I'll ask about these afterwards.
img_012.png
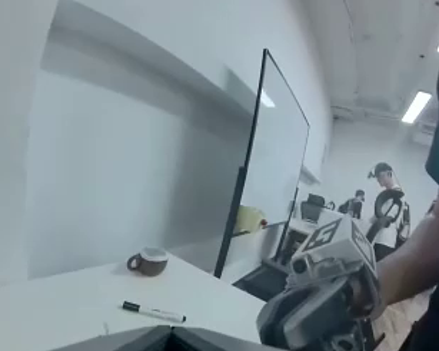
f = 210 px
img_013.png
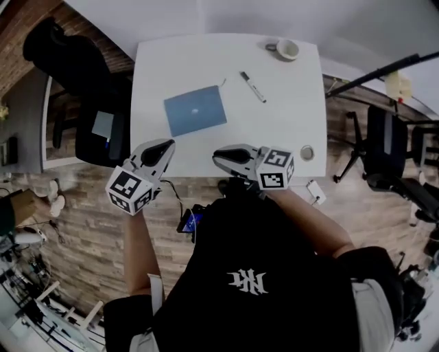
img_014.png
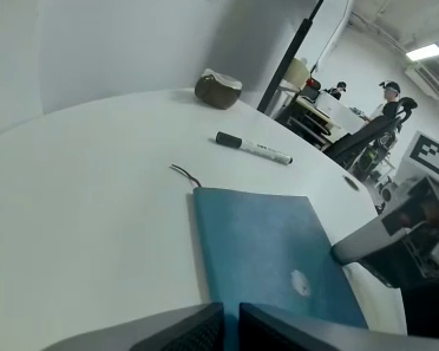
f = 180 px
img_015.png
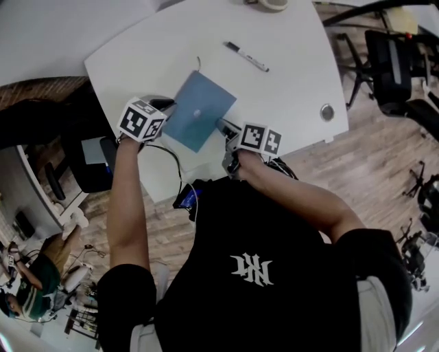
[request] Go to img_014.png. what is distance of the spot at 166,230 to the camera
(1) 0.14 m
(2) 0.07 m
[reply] 1
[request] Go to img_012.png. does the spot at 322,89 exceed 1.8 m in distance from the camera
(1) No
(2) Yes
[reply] 2
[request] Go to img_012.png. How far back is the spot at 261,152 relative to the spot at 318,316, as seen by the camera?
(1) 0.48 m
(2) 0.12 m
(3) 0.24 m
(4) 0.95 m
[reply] 4
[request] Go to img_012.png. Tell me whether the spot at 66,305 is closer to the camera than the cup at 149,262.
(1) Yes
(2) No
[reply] 1
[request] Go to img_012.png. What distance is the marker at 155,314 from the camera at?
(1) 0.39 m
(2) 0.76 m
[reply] 1
